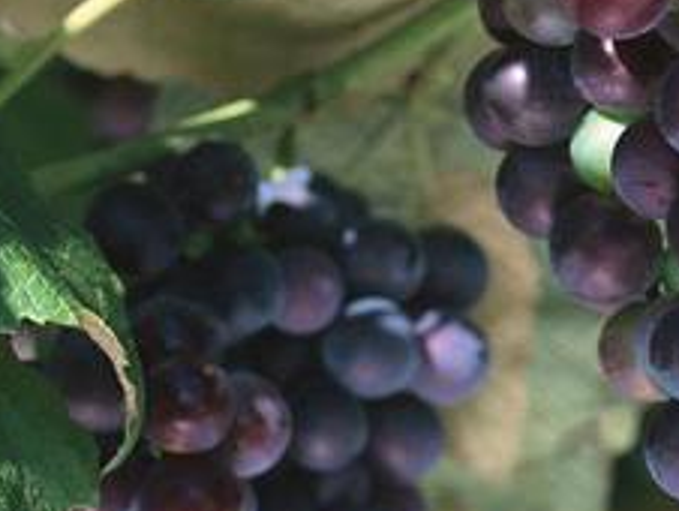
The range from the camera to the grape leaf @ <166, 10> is 897 mm.
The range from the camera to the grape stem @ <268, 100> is 885 mm.
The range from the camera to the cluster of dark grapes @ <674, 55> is 741 mm.
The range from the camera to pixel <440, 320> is 882 mm.
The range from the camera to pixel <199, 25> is 901 mm.
